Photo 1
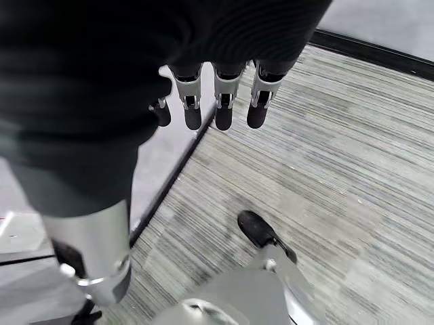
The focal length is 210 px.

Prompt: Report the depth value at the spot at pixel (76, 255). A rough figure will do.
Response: 7 cm

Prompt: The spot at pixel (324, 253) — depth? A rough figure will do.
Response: 54 cm

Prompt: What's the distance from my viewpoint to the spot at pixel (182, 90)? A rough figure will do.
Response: 15 cm

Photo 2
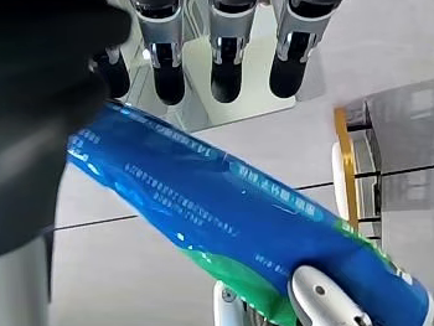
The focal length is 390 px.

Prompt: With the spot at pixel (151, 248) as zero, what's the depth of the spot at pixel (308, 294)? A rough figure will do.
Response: -76 cm

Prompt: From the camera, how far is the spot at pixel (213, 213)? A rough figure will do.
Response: 18 cm

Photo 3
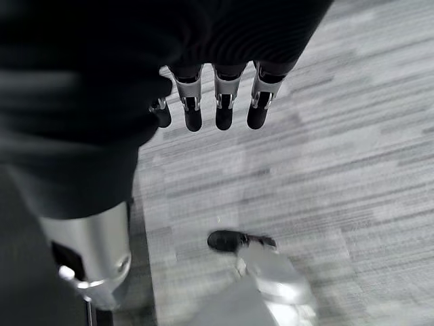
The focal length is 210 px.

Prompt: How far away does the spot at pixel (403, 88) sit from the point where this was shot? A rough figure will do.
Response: 60 cm

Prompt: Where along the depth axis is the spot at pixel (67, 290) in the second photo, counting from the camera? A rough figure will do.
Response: 115 cm

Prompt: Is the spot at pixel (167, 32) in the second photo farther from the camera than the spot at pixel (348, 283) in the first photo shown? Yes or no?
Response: no

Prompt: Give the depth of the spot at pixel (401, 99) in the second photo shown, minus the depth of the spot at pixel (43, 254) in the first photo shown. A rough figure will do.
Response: 18 cm

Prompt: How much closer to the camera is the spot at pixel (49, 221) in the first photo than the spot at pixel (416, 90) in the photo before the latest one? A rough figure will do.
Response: 54 cm

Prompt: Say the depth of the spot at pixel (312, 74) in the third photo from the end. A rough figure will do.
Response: 66 cm

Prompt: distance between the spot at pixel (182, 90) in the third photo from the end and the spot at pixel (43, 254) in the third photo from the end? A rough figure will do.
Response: 50 cm

